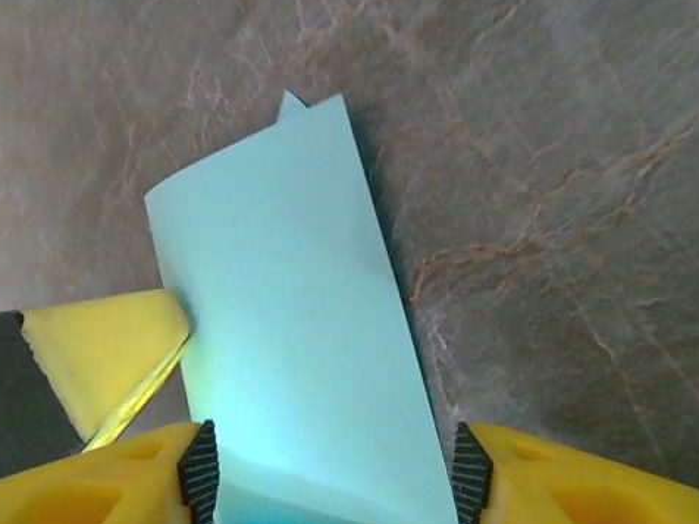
How far into the scene is the spot at pixel 165,392, counting from the camera? (in cm) Return JSON. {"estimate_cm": 20.7}
Along the viewing direction, how far away is the paper at 285,329? (in cm) Return JSON. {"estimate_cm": 14.0}
The spot at pixel 685,94 is how far from the camera? (in cm) Return JSON. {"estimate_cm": 7.8}
What's the range from the camera to the spot at pixel 629,187? (in cm) Return JSON. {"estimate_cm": 8.5}
delta depth the spot at pixel 273,31 vs the spot at pixel 696,386? (in cm) Return JSON. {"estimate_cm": 5.0}
The spot at pixel 269,172 and the spot at pixel 589,102: which one is nearer to the camera? Return JSON. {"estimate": "spot at pixel 589,102"}
